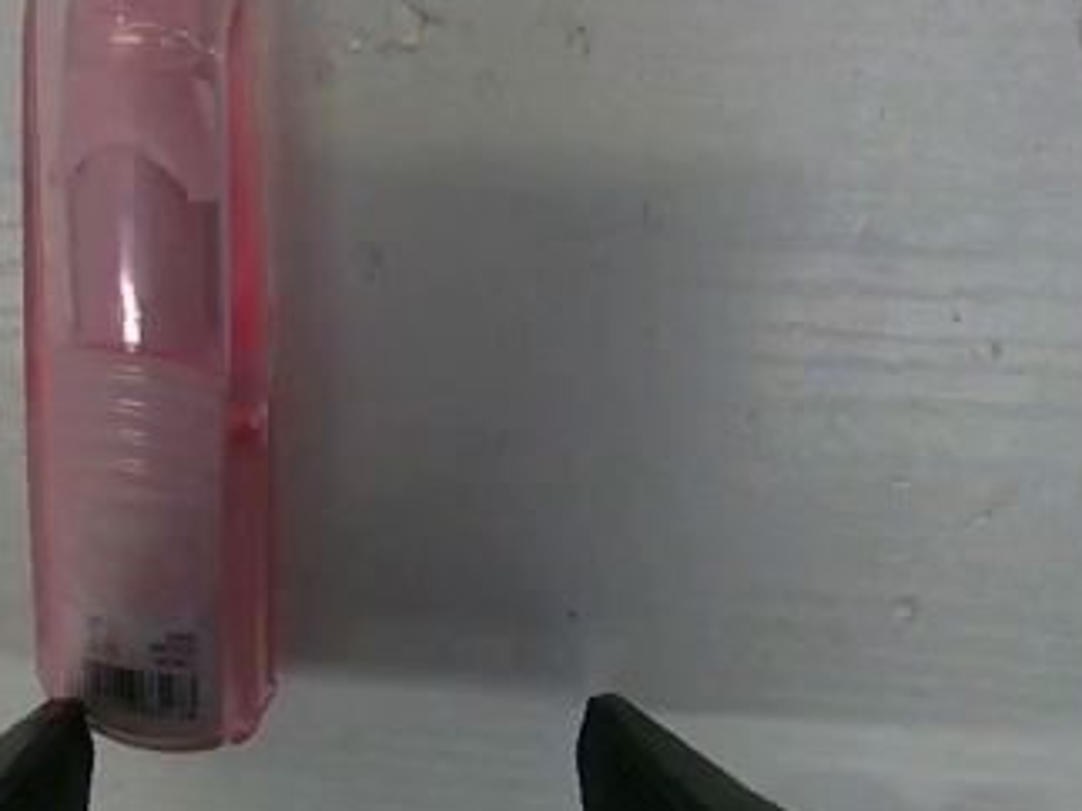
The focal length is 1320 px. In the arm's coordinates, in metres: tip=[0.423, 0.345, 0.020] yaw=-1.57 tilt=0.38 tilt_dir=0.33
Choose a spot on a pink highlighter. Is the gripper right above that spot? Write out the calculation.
Pink highlighter: pixel (145, 249)
Spot straight below the gripper: (342, 660)
Offset right in the image ≈ -0.015 m
Offset up in the image ≈ 0.054 m
Image right, in the arm's axes = (cos(yaw), sin(yaw)) = (cos(-1.57), sin(-1.57)) = (0.001, -1.000)
Image up, in the arm's axes = (-sin(yaw), cos(yaw)) = (1.000, 0.001)
Move = offset right × image right + offset up × image up = -0.015 × (0.001, -1.000) + 0.054 × (1.000, 0.001) = (0.054, 0.015) m
Goal = tip + move = (0.423, 0.345) + (0.054, 0.015) = (0.477, 0.360) m
Distance to move = √(0.054² + 0.015²) = 0.056 m
Lined up (within 0.02 m)? 0.056 ≥ 0.02, so no
